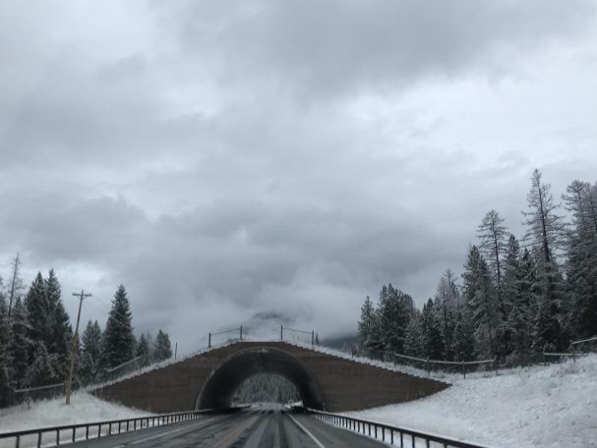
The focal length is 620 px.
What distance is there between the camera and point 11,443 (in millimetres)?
21028

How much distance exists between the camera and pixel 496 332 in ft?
232

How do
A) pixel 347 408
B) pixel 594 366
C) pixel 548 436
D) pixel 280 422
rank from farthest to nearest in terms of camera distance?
pixel 347 408 → pixel 280 422 → pixel 594 366 → pixel 548 436

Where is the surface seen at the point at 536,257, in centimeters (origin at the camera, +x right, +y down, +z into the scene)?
(2698, 387, 7013)

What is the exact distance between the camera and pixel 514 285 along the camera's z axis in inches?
3020

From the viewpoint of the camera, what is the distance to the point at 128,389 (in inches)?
2390

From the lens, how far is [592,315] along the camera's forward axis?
61.5m

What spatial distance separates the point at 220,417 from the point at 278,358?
10.9 m

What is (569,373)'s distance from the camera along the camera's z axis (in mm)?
33750

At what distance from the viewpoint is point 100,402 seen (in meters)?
57.1

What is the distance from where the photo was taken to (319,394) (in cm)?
6685

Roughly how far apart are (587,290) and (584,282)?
3.13 feet

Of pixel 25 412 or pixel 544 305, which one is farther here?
pixel 544 305

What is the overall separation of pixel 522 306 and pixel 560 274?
14144 mm

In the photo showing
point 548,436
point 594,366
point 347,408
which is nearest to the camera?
point 548,436

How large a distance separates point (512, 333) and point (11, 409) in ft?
177

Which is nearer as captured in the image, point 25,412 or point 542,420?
point 542,420

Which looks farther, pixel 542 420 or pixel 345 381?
pixel 345 381

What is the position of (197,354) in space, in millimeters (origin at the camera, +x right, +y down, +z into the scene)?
(-10580, 13618, 63712)

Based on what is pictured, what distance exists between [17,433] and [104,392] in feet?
142

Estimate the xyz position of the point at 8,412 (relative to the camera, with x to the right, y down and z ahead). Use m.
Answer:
(-23.50, 15.26, 49.03)

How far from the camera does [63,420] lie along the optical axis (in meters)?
43.5

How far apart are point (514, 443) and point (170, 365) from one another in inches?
1672
